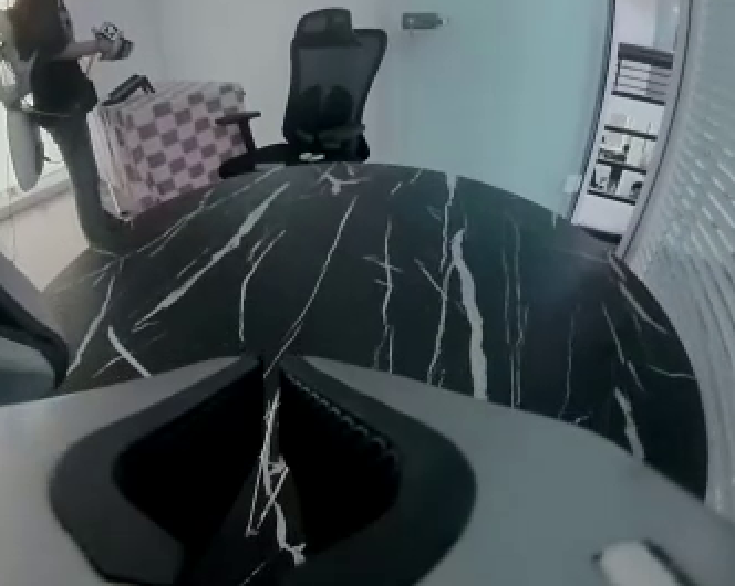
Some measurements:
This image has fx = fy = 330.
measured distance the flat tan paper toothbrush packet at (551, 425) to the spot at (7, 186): No flat tan paper toothbrush packet visible.
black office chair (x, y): (324, 89)
